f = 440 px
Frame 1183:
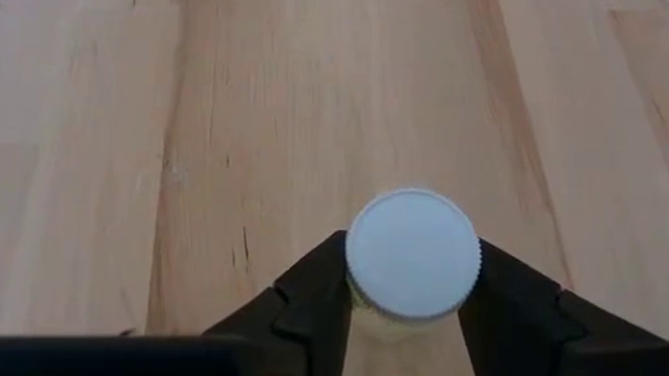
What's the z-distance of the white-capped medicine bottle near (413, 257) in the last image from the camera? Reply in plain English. Its depth is about 3.3 inches.
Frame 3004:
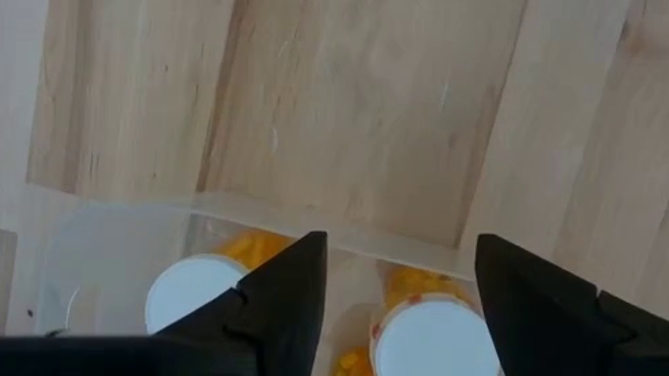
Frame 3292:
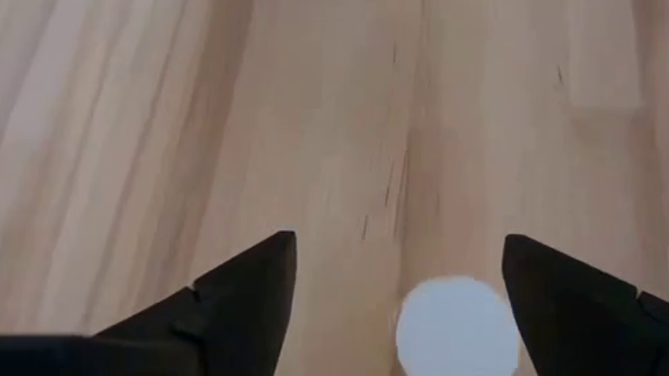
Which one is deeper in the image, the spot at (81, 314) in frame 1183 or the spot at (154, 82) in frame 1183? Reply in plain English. The spot at (154, 82) in frame 1183, it's more distant.
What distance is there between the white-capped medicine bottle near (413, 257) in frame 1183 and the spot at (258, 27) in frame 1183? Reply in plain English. They're about 5.5 inches apart.
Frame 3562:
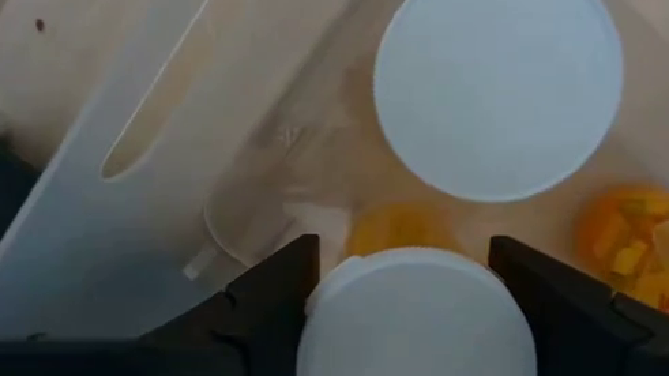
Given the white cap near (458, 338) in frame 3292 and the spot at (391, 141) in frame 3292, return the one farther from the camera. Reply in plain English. That's the spot at (391, 141) in frame 3292.
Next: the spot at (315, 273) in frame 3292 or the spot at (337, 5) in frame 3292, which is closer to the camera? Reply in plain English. Closer: the spot at (315, 273) in frame 3292
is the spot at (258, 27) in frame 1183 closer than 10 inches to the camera yes
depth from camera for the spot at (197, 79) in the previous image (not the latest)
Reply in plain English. It's roughly 11.2 inches from the lens.
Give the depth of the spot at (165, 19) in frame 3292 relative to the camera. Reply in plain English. Approximately 11.9 inches.
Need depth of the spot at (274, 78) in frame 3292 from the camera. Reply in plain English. Its depth is about 11.0 inches.
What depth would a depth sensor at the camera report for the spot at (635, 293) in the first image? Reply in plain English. It's roughly 5.4 inches from the lens.
